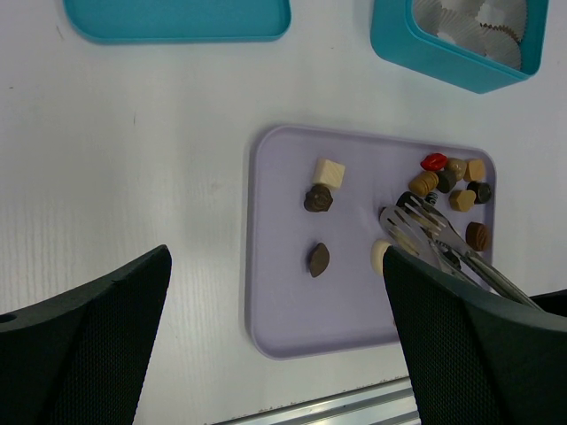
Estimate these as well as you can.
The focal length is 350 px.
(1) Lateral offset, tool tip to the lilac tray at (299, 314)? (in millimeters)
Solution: Right 19 mm
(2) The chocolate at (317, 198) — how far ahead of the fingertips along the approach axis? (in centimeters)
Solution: Approximately 13.8 cm
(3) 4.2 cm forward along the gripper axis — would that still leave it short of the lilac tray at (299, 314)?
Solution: Yep
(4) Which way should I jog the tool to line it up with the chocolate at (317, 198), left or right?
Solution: Right
